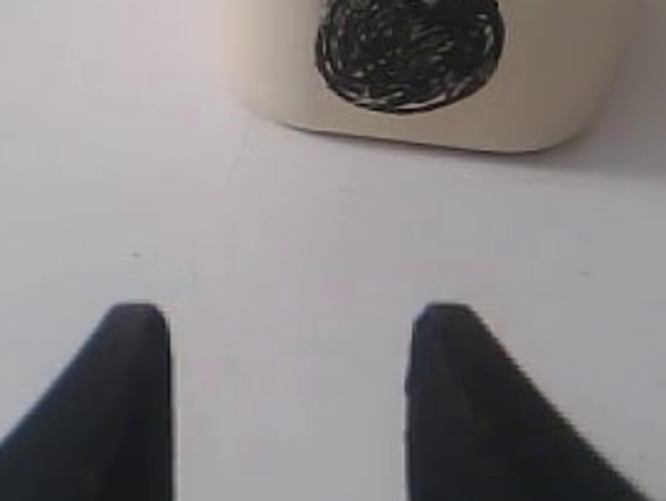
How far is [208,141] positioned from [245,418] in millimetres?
138

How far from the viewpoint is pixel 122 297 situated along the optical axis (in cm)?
39.3

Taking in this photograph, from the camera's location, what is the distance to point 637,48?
0.560 m

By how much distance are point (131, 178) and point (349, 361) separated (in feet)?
0.372

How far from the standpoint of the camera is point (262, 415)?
1.190 ft

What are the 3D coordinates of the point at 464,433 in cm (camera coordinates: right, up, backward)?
(1.0, -1.3, -9.5)

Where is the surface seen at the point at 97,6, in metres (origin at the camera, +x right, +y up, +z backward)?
(-0.106, 0.109, -0.535)

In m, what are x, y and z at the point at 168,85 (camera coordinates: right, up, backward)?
(-0.067, 0.067, -0.492)

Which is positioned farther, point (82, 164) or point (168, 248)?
point (82, 164)

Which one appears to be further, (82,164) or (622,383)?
(82,164)

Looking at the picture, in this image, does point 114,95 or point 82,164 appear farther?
point 114,95

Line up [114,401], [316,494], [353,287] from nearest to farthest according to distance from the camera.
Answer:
[114,401], [316,494], [353,287]

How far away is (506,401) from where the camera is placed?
99 mm

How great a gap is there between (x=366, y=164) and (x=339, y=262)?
2.35 inches

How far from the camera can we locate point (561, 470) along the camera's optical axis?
90 mm

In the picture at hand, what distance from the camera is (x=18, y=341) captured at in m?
0.373

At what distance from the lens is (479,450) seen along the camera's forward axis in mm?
92

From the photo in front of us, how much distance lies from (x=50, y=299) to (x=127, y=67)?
0.469 feet

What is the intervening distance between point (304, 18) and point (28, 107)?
11.9 centimetres

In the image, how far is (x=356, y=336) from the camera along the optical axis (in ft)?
1.287

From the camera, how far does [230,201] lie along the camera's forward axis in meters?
0.437

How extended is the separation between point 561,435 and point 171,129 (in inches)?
15.18

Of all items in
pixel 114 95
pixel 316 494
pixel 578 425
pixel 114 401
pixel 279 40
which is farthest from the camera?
pixel 114 95
